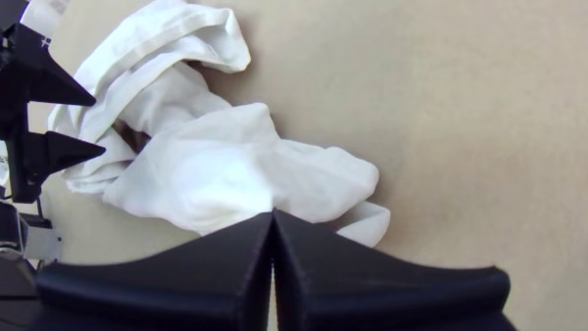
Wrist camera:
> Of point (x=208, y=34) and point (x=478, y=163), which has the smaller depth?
Point (x=478, y=163).
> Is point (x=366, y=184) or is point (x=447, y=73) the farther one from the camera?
Point (x=447, y=73).
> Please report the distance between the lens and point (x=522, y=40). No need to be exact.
10 inches.
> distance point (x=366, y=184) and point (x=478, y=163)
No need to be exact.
4 inches.
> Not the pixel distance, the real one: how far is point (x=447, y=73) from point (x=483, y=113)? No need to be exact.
2 inches.
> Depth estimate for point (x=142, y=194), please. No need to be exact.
11 inches.
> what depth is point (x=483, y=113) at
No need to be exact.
10 inches.
